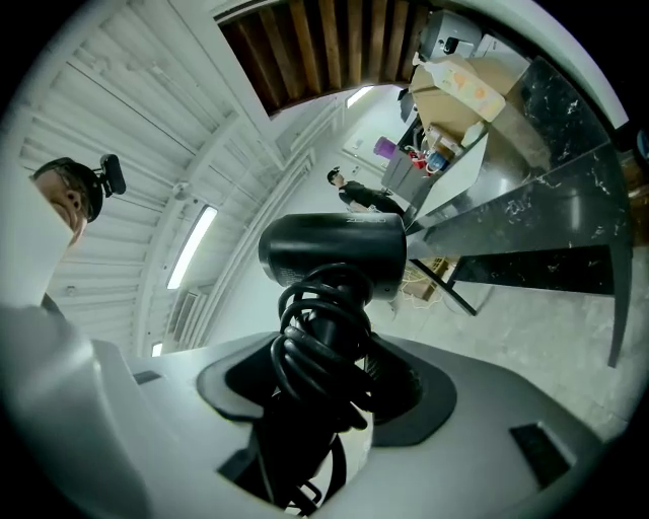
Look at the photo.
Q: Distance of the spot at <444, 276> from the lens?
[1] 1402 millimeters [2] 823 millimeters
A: 1
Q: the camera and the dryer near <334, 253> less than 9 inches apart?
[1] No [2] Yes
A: 2
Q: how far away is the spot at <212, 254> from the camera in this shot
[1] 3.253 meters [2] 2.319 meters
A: 2
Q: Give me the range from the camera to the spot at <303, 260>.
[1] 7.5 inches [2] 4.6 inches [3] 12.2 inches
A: 2
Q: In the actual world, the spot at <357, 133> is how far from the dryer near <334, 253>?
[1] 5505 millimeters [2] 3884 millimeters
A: 2
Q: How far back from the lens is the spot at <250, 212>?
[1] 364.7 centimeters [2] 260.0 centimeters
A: 2
